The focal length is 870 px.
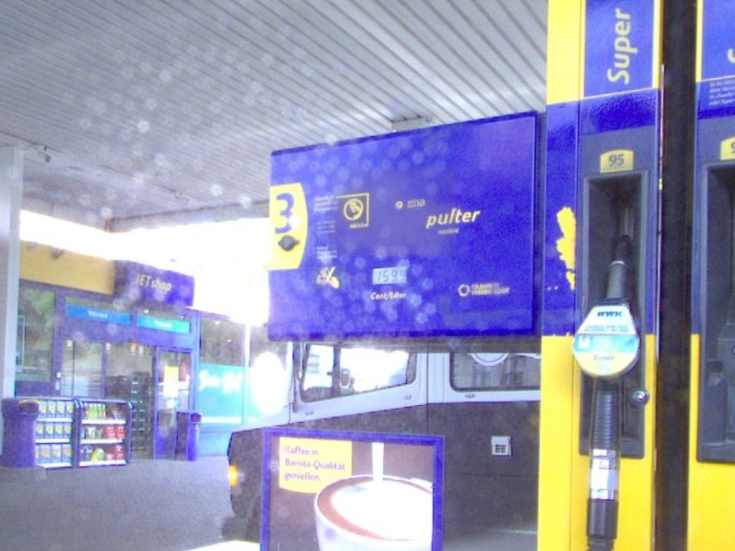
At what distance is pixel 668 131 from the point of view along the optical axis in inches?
45.7

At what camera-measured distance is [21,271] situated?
12.1 m

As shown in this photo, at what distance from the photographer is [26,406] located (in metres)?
11.9

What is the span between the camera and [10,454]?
11.4 metres

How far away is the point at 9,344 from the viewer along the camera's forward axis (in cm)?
1184

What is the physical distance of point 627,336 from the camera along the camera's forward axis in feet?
3.94

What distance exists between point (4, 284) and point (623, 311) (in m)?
12.1

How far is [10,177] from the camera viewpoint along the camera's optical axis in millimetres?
12141

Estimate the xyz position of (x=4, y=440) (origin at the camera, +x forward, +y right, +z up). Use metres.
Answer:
(11.60, -5.16, -2.23)

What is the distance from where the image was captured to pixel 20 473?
439 inches

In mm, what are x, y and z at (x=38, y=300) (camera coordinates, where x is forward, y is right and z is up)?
(15780, -6248, -439)

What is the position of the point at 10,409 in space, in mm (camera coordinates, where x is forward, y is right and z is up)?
(11423, -4991, -1764)

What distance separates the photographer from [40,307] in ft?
56.2

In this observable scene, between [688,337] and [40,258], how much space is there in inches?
533
